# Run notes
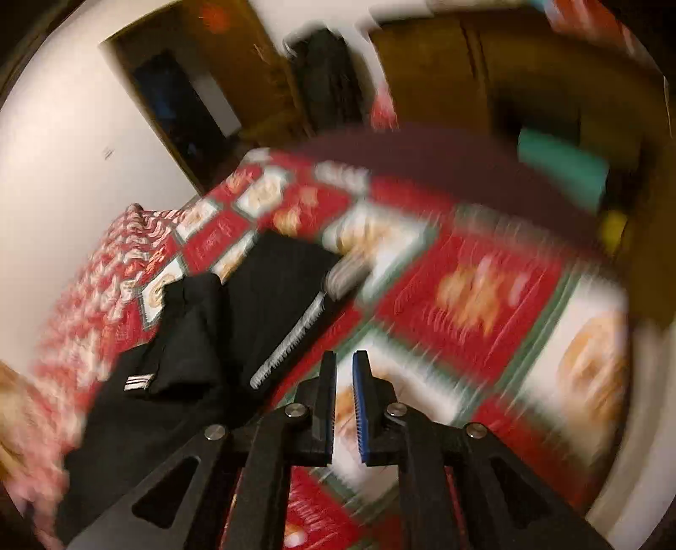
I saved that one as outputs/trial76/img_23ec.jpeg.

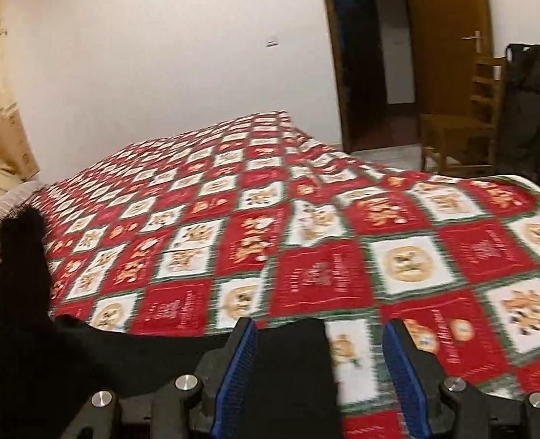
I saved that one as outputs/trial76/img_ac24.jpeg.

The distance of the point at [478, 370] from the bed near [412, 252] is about 0.15 m.
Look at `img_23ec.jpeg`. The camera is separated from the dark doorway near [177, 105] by 2.29 m.
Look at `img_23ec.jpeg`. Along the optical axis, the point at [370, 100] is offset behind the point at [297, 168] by 0.88 m.
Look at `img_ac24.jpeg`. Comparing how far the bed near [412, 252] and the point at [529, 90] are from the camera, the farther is the point at [529, 90].
